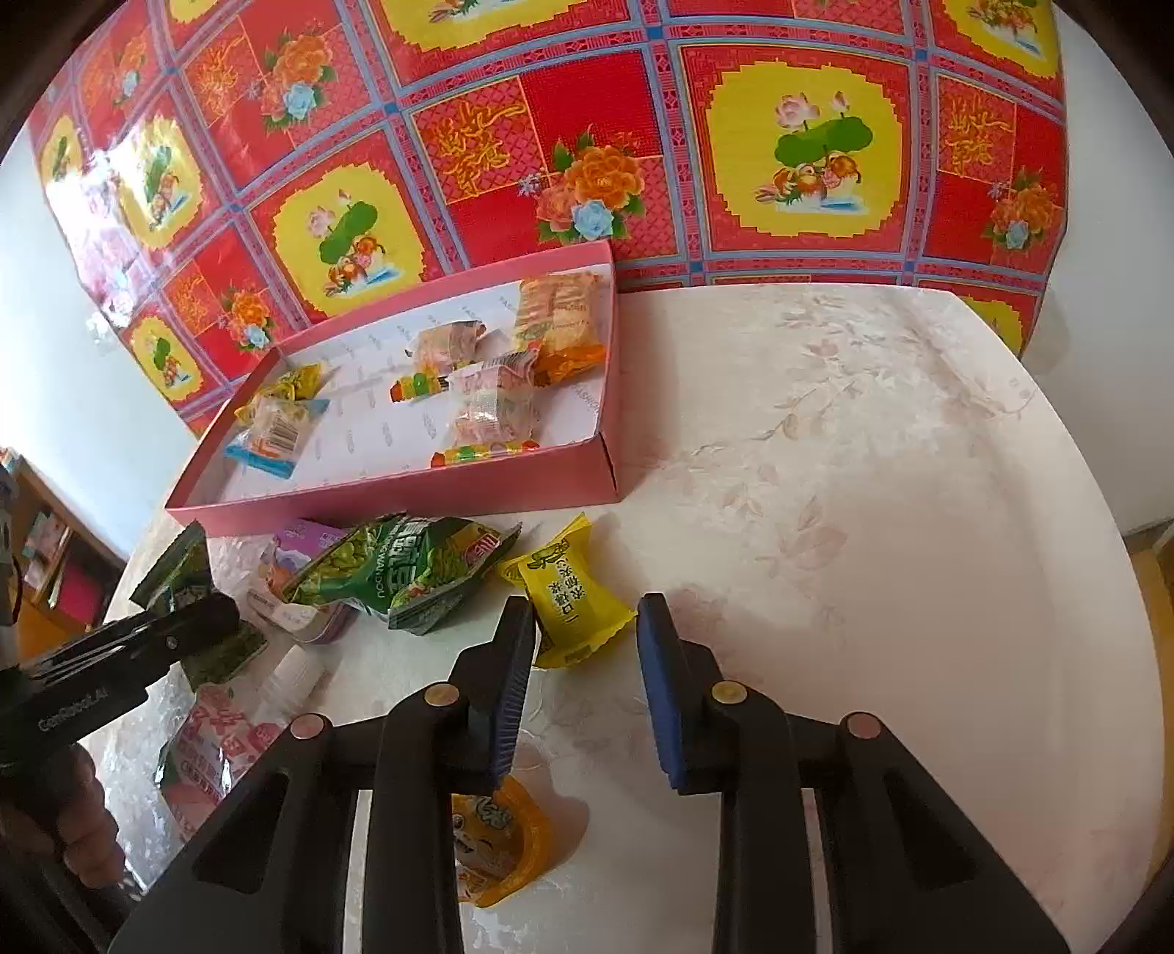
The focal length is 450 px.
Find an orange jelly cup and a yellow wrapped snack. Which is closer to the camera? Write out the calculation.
Orange jelly cup: at (500, 837), depth ≈ 8.6 cm
Yellow wrapped snack: at (568, 595), depth ≈ 12.4 cm
Comparison: 8.6 < 12.4
Closer: orange jelly cup
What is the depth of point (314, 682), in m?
0.13
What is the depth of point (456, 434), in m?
0.18
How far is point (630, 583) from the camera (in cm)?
14.1
